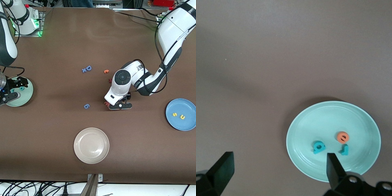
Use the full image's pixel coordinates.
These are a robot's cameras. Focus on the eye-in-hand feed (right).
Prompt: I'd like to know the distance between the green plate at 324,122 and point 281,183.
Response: It comes to 20.8 centimeters.

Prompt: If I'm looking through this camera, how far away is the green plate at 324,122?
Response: 34.9 centimeters from the camera.

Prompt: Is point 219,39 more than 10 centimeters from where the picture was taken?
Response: Yes

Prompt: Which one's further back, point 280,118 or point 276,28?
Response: Probably point 280,118.

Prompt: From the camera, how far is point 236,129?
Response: Roughly 38.8 centimeters.

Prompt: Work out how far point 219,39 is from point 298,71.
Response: Roughly 18.2 centimeters in a straight line.

